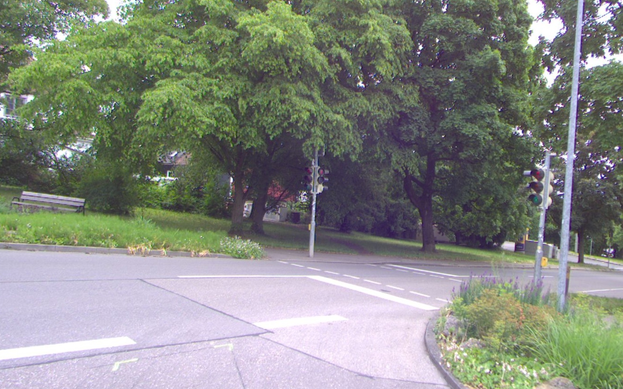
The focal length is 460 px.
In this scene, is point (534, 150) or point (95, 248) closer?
point (95, 248)

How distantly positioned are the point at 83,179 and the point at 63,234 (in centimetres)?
2071

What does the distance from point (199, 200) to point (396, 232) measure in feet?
60.2

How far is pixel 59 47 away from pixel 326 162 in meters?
9.85

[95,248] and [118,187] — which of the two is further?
[118,187]

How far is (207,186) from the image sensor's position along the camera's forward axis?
1292 inches

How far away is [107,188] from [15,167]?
27.3ft

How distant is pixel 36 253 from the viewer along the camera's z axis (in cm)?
976

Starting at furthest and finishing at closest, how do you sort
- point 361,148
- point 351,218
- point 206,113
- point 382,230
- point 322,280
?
point 382,230
point 351,218
point 361,148
point 206,113
point 322,280

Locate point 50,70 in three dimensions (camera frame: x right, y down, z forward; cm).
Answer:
(-693, -318, 1326)

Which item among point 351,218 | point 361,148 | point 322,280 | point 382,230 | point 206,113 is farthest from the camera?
point 382,230

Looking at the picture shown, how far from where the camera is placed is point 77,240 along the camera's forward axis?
1046cm

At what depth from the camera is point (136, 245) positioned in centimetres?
1134

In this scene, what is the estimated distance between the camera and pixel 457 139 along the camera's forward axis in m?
22.0

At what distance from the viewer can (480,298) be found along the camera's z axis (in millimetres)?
6407

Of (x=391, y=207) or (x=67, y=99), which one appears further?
(x=391, y=207)

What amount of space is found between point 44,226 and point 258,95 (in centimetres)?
700

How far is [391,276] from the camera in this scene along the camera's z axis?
505 inches

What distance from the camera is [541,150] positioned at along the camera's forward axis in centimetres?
2323

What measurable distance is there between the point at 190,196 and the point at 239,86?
2034cm

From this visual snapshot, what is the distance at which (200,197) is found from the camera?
1397 inches

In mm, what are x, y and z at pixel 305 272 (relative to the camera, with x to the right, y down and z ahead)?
(-132, 1863, 11529)

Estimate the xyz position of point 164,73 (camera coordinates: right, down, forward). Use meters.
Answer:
(-4.85, -3.87, 16.09)
